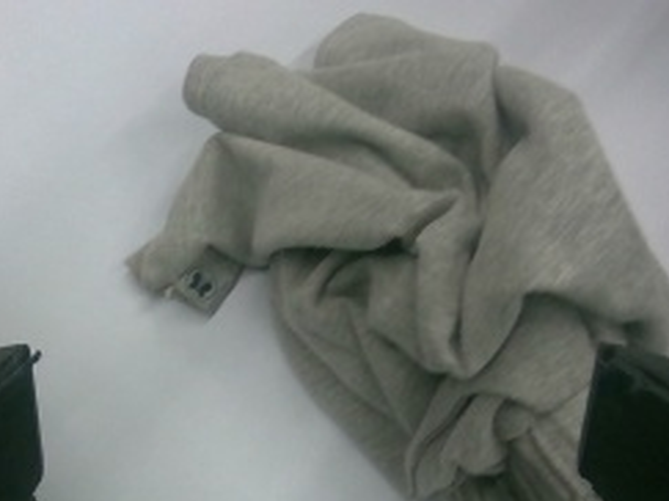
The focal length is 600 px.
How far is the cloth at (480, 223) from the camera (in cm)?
23.3
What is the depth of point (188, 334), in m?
0.286
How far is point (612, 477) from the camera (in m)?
0.084
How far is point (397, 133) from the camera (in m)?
0.223
